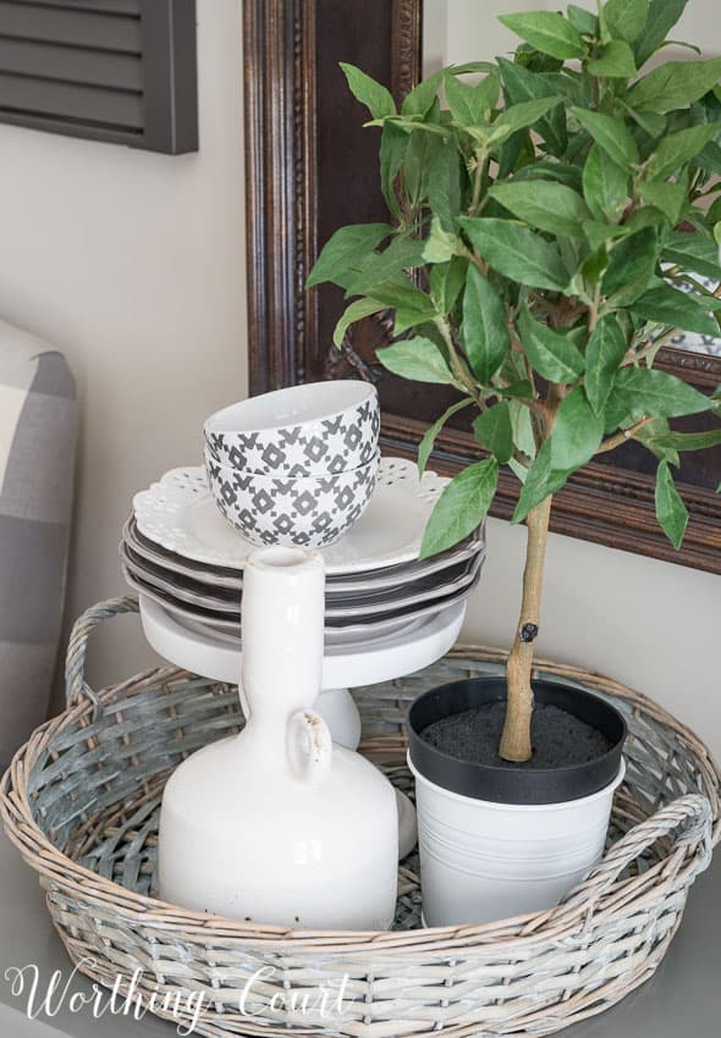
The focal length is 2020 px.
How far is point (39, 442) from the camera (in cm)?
197.5
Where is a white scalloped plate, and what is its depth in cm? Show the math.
Location: (356, 551)
Edge pixels: (136, 519), (427, 519)
Apparent size = 427 − 136 = 291 px
Physical size ≈ 22.9 cm
Depth = focal length × physical size ÷ apparent size = 2020 × 22.9 ÷ 291 = 159.0 cm
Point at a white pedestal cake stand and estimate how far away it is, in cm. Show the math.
Location: (335, 658)
Edge pixels: (149, 644), (445, 653)
Apparent size = √((445 − 149)² + (653 − 644)²) = 296 px
Physical size ≈ 22.0 cm
Depth = focal length × physical size ÷ apparent size = 2020 × 22.0 ÷ 296 = 150.1 cm
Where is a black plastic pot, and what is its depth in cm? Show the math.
Location: (508, 774)
Edge pixels: (408, 735), (621, 752)
Apparent size = √((621 − 408)² + (752 − 735)²) = 214 px
Physical size ≈ 14.8 cm
Depth = focal length × physical size ÷ apparent size = 2020 × 14.8 ÷ 214 = 139.7 cm
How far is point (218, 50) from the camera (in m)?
1.84
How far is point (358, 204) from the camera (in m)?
1.75
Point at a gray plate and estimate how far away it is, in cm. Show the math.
Location: (333, 603)
Edge pixels: (130, 572), (460, 589)
Apparent size = √((460 − 130)² + (589 − 572)²) = 330 px
Physical size ≈ 24.5 cm
Depth = focal length × physical size ÷ apparent size = 2020 × 24.5 ÷ 330 = 150.0 cm
